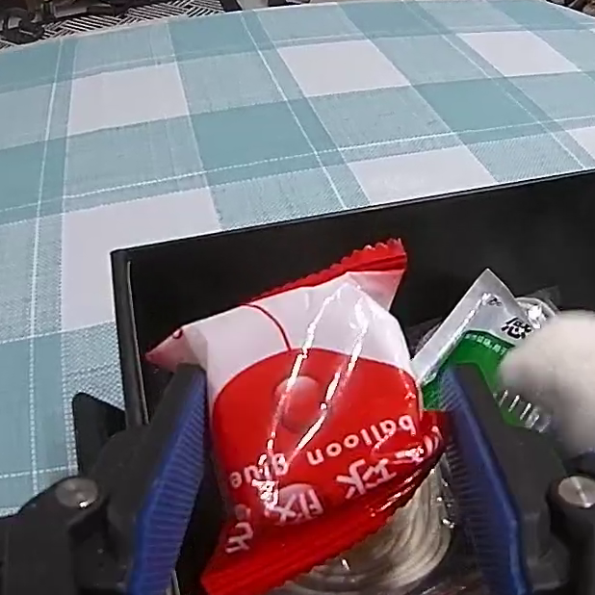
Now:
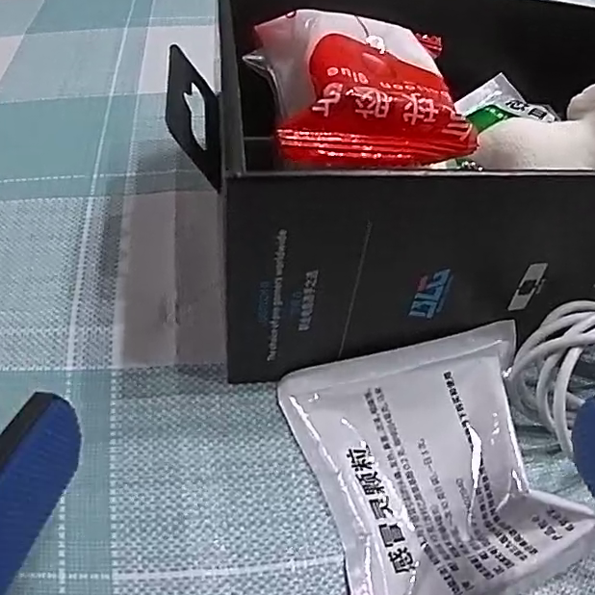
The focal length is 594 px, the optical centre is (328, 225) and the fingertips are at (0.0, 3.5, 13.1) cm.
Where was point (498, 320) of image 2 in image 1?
out of view
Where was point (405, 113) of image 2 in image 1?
[347, 494]
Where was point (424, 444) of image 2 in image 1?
out of view
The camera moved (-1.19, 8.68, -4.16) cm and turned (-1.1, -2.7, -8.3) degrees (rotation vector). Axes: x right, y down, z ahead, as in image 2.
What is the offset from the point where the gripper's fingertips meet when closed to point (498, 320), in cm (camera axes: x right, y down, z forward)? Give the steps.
In image 1: out of view, so can't triangulate
Depth by eye ≈ 16.6 cm
Right of the camera ≈ 4.9 cm
Down from the camera ≈ 2.7 cm
Offset = (right, down, depth) − fingertips = (4.9, 2.7, 16.6) − (0.0, 3.5, 13.1) = (4.9, -0.8, 3.5) cm
Between the fingers? no
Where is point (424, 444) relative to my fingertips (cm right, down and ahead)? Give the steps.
In image 1: out of view, so can't triangulate
Depth by eye ≈ 14.8 cm
Right of the camera ≈ 2.5 cm
Down from the camera ≈ 5.8 cm
Offset = (right, down, depth) − fingertips = (2.5, 5.8, 14.8) − (0.0, 3.5, 13.1) = (2.5, 2.3, 1.7) cm
Between the fingers? no
